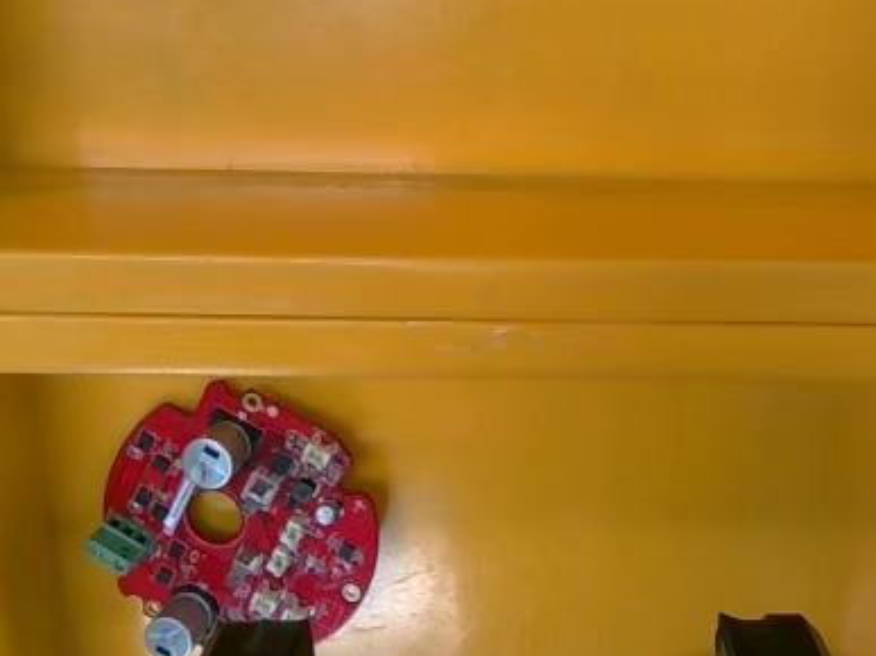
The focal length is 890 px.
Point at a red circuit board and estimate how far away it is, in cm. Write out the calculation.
Location: (288, 467)
Endpoints: (108, 486), (376, 529)
Size in pixels = √((376 - 108)² + (529 - 486)²) = 271 px
Real size ≈ 8.9 cm
Depth = focal length × real size / size in pixels = 890 × 8.9 / 271 = 29.2 cm
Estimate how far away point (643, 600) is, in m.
0.30
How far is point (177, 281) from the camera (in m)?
0.20
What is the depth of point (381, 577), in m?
0.30
